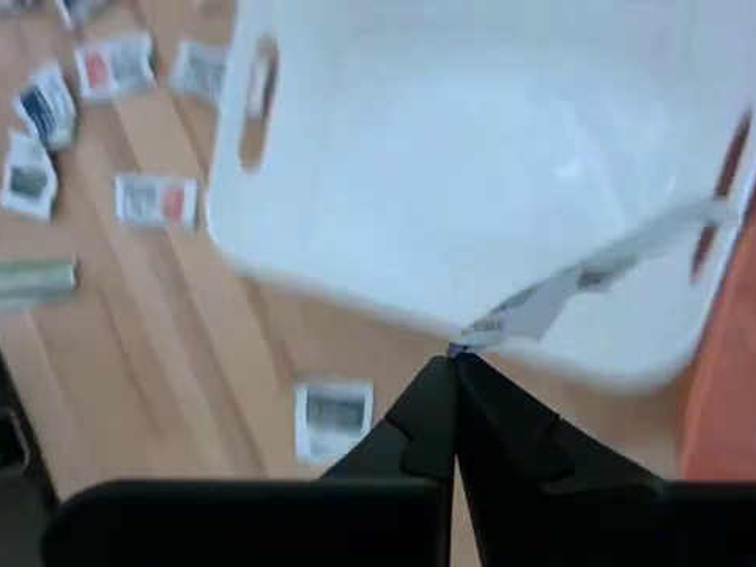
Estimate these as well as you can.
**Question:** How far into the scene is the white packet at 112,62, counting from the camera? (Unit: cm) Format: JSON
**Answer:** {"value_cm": 32.8}

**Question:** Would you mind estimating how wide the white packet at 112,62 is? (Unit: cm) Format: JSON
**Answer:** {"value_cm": 3.6}

